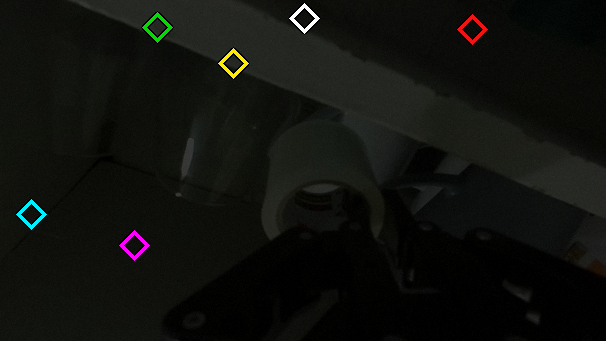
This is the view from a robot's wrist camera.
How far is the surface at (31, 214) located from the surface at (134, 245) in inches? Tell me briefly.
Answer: About 3.7 inches, straight-line.
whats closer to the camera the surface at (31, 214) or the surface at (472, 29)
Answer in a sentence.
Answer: The surface at (31, 214) is closer.
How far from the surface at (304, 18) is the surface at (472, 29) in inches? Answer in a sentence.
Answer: The distance is about 13.5 inches.
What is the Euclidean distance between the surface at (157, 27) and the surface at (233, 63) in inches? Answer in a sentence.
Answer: It's about 1.0 inches.
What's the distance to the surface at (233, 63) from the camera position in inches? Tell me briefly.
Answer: 4.7 inches from the camera.
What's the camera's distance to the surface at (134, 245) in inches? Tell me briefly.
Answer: 14.5 inches or so.
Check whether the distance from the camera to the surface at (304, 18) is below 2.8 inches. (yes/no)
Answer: No.
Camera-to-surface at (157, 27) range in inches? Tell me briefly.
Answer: Approximately 4.4 inches.
